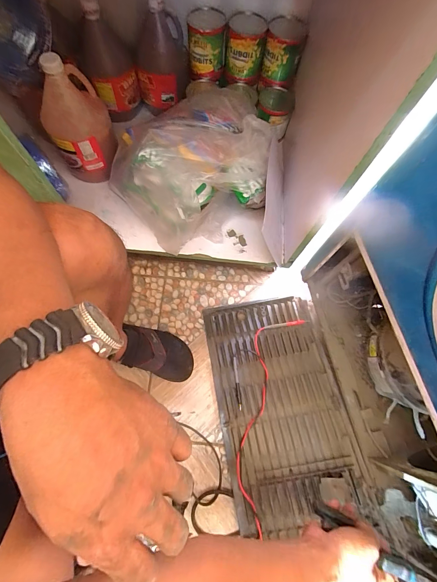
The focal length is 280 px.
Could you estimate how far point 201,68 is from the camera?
0.719 m

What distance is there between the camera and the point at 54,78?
52.9cm

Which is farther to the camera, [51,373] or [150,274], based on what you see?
[150,274]

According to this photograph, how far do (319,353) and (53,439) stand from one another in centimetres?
65.7

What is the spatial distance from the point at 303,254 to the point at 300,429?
0.476 m

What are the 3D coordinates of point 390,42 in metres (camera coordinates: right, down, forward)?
(0.390, -0.566, 0.604)

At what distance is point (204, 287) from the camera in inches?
31.56

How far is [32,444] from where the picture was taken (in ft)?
0.491

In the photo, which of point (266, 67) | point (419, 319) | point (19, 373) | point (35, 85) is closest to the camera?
point (19, 373)

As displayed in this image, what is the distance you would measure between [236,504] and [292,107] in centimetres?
100.0

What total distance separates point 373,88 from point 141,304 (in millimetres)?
815

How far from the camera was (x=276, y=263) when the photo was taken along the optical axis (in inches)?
28.06

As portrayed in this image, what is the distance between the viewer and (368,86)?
681mm

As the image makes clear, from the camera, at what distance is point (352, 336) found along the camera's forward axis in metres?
0.670

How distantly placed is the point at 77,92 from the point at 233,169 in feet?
1.240

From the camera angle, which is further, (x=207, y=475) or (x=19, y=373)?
(x=207, y=475)

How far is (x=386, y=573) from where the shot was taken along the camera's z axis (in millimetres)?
431

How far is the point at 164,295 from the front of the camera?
30.98 inches

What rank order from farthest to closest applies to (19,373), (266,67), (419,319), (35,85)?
(266,67)
(35,85)
(419,319)
(19,373)

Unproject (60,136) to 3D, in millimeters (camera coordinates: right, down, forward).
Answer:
(-353, -346, 594)

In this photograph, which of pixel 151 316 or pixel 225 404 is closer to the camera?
pixel 225 404

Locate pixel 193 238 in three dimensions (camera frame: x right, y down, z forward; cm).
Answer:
(-6.4, -13.8, 71.8)

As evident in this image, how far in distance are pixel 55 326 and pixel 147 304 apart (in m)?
0.614
